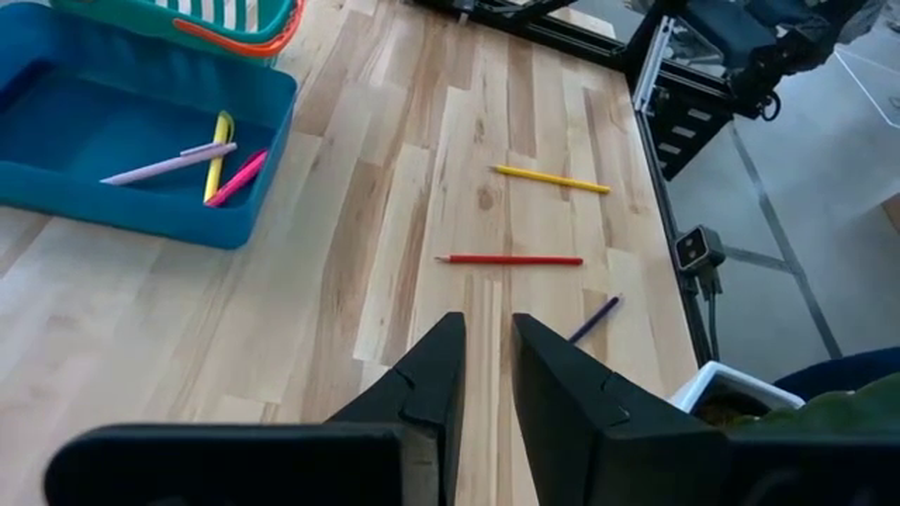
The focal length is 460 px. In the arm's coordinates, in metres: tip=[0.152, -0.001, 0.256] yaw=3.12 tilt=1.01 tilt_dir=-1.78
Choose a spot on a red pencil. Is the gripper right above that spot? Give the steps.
Red pencil: pixel (457, 259)
Where the gripper would land: (359, 503)
Error right in the image ≈ 0.073 m
Error up in the image ≈ 0.229 m
Image right, in the arm's axes = (cos(yaw), sin(yaw)) = (cos(3.12), sin(3.12)) = (-1.000, 0.022)
Image up, in the arm's axes = (-sin(yaw), cos(yaw)) = (-0.022, -1.000)
Move = error right × image right + error up × image up = 0.073 × (-1.000, 0.022) + 0.229 × (-0.022, -1.000) = (-0.078, -0.227) m
New position = tip + move = (0.152, -0.001) + (-0.078, -0.227) = (0.074, -0.228) m
Length of the move = √((-0.078)² + (-0.227)²) = 0.240 m
Lined up (within 0.02 m)? 0.240 ≥ 0.02, so no
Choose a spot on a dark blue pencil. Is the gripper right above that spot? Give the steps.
Dark blue pencil: pixel (608, 307)
Where the gripper would land: (359, 503)
Error right in the image ≈ 0.246 m
Error up in the image ≈ 0.202 m
Image right, in the arm's axes = (cos(yaw), sin(yaw)) = (cos(3.12), sin(3.12)) = (-1.000, 0.022)
Image up, in the arm's axes = (-sin(yaw), cos(yaw)) = (-0.022, -1.000)
Move = error right × image right + error up × image up = 0.246 × (-1.000, 0.022) + 0.202 × (-0.022, -1.000) = (-0.250, -0.197) m
New position = tip + move = (0.152, -0.001) + (-0.250, -0.197) = (-0.098, -0.198) m
Length of the move = √((-0.250)² + (-0.197)²) = 0.318 m
Lined up (within 0.02 m)? 0.318 ≥ 0.02, so no
